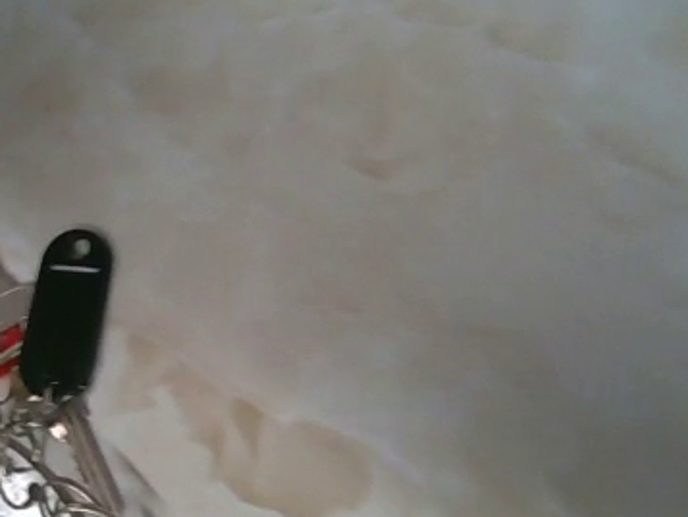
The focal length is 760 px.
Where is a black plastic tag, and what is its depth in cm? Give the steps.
Position in the image: (66, 323)
Edge pixels: (50, 396), (85, 230)
Size in pixels = √((85 - 50)² + (396 - 230)²) = 170 px
Actual size ≈ 4.8 cm
Depth = focal length · actual size / size in pixels = 760 · 4.8 / 170 = 21.5 cm
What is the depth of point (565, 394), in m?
0.162
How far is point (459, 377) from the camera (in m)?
0.171
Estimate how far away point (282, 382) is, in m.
0.187
